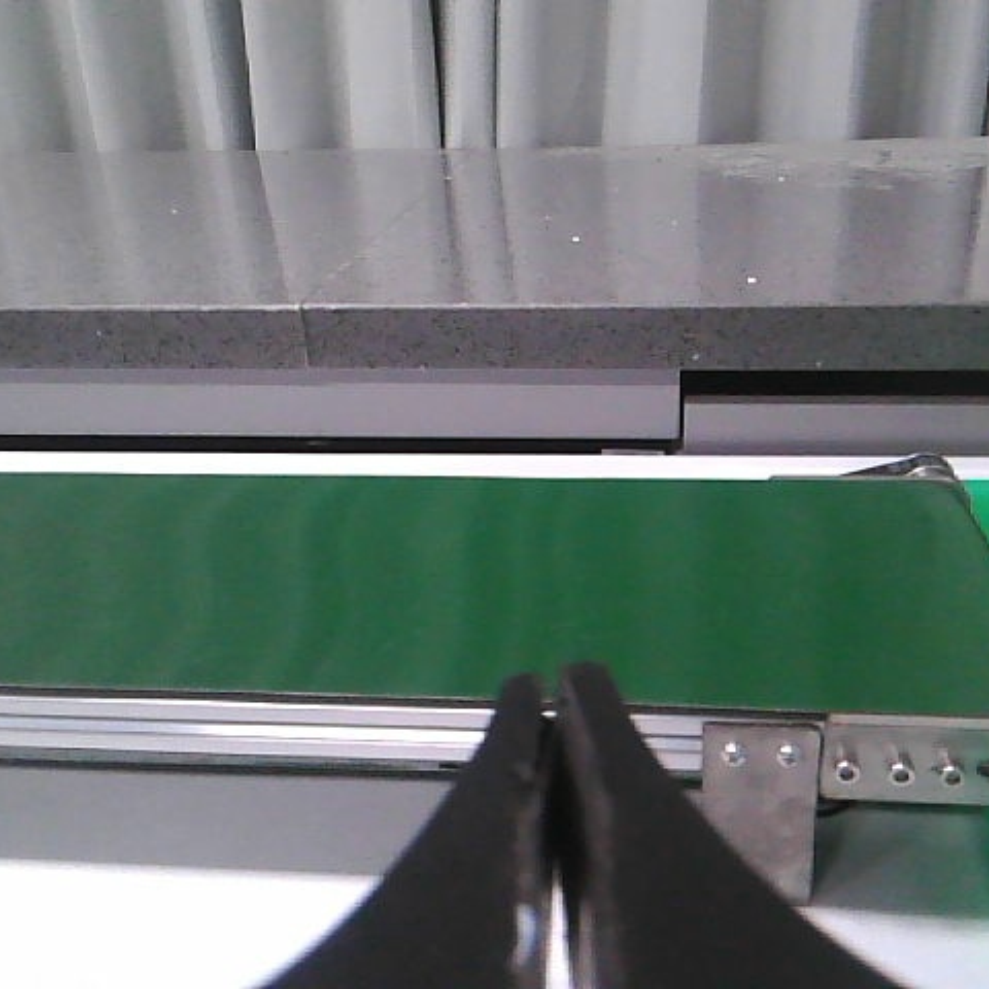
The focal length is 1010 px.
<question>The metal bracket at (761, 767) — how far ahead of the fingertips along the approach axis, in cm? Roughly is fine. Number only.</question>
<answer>15</answer>
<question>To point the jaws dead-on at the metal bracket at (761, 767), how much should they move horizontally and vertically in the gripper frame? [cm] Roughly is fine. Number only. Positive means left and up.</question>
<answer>-6, -11</answer>
